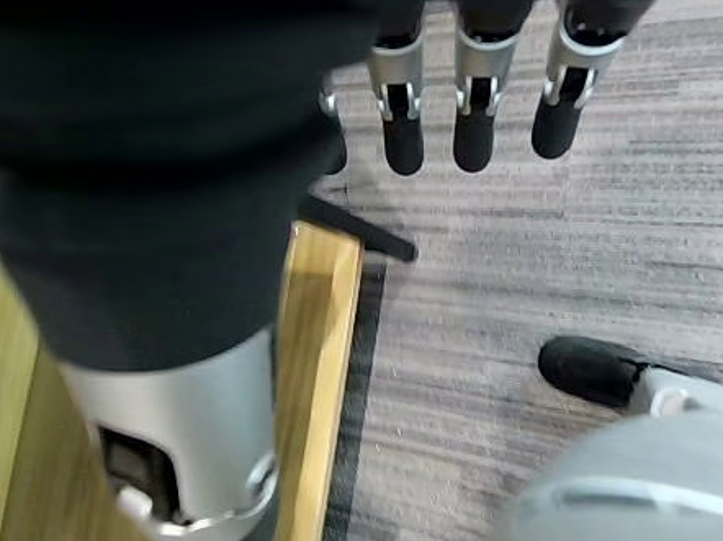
- What's the length of the vector from point column 656, row 350 to point column 296, row 425, in cm? Leave out the unit.
= 39.1
- Tell me the distance from the viewpoint to point column 596, row 370. I need it in cm. Leave out the unit.
= 52.8
- More than 32 centimeters between the camera and point column 550, row 487?
= No
- If you measured from the camera, would point column 416, row 110 or point column 359, row 478 be closer?
= point column 416, row 110
- How far would I have to move to get from point column 717, row 205 to point column 416, row 110 in a straight line, in cm? Leave out the unit.
= 51.8
